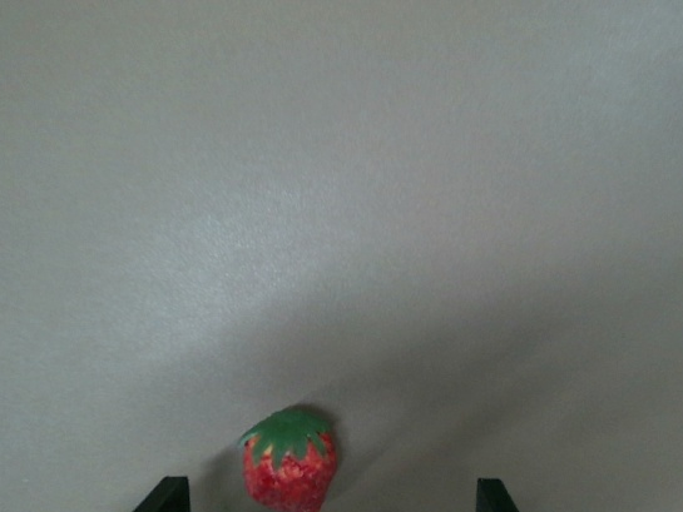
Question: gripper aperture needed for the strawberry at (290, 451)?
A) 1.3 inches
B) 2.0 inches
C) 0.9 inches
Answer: A)

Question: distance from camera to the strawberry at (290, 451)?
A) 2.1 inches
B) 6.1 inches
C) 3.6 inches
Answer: B)

